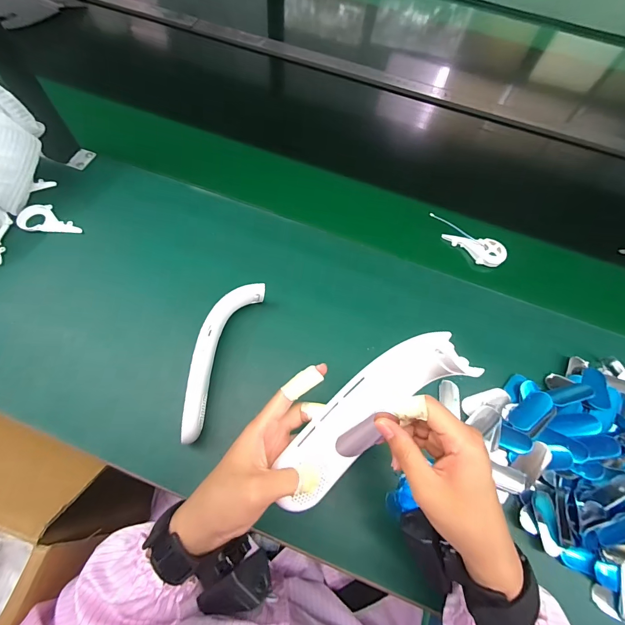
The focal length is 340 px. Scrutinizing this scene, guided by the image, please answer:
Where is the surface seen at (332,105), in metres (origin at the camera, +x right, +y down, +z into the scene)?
(0.065, -0.706, 1.117)

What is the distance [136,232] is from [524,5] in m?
2.468

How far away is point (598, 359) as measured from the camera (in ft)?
1.521

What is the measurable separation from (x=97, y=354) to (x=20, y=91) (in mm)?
367

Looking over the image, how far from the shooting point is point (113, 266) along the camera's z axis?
0.473 m

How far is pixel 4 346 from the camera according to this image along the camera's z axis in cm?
41.2

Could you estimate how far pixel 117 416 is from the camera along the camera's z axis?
0.397 meters

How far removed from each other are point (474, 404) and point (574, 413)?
10.6 centimetres

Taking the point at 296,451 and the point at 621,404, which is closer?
the point at 296,451

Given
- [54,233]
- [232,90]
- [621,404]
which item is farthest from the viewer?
[232,90]

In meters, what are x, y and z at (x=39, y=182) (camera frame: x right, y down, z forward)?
(-0.420, -0.201, 0.499)

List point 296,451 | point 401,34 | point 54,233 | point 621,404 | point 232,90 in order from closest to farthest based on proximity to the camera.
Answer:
1. point 296,451
2. point 621,404
3. point 54,233
4. point 401,34
5. point 232,90

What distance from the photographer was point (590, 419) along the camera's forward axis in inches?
15.63

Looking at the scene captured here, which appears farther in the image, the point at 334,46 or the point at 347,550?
the point at 334,46

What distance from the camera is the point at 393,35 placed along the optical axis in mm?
1321

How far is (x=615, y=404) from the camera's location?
421 mm

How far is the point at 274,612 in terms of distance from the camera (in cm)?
29.3

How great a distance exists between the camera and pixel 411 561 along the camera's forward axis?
36.8 cm

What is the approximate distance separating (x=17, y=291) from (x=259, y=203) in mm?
418

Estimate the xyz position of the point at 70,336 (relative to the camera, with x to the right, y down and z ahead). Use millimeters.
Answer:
(-315, 30, 432)

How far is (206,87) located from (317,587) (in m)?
1.989

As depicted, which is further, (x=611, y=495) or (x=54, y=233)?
(x=54, y=233)

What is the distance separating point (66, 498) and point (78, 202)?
1.527 ft
